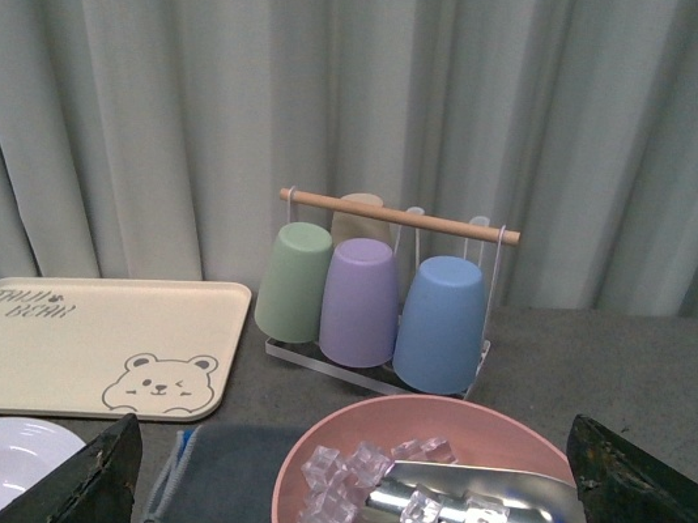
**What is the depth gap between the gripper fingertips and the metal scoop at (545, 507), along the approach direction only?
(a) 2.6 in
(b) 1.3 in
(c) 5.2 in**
(c) 5.2 in

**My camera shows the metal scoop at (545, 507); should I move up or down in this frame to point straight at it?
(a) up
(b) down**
(b) down

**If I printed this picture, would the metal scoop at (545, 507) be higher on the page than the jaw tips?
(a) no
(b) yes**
(a) no

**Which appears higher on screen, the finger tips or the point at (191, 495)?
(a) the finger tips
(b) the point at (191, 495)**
(a) the finger tips

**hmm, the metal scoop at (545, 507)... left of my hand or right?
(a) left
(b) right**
(b) right

